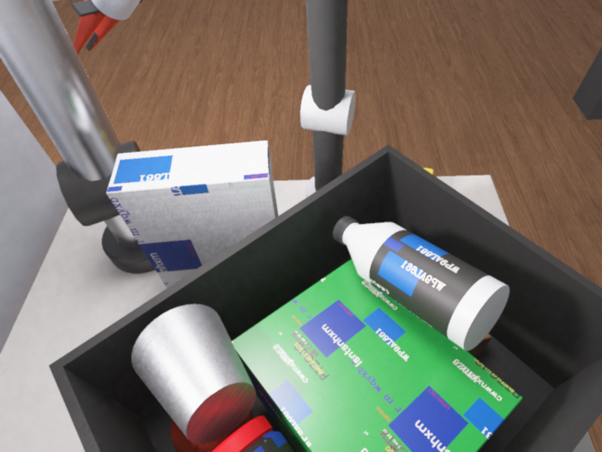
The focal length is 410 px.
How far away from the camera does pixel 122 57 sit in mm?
2158

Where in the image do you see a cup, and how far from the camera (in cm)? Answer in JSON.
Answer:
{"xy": [194, 372], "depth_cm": 31.2}

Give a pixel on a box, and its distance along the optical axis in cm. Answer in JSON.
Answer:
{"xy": [193, 201], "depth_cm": 41.1}

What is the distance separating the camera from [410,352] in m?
0.368

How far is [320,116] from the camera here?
0.490m

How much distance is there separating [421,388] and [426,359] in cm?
2.7

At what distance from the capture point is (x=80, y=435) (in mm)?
301

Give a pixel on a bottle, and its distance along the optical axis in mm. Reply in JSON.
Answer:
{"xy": [425, 279], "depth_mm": 343}

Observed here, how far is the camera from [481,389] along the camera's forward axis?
34.2cm

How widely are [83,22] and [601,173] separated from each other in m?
1.688

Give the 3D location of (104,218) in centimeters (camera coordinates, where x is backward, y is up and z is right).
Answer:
(-50.0, 0.9, -24.2)

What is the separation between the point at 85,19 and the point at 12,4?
25.4cm

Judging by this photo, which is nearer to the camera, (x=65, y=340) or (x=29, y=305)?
(x=65, y=340)

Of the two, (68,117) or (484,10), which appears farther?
(484,10)

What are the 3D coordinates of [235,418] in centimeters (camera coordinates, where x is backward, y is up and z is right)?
(-33.2, -15.7, -5.3)

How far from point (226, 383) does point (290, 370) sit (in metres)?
0.072

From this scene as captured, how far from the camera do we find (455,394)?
340mm

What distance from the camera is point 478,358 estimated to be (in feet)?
1.593

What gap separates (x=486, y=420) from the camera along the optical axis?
32.5 cm

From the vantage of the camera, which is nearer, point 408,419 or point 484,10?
point 408,419
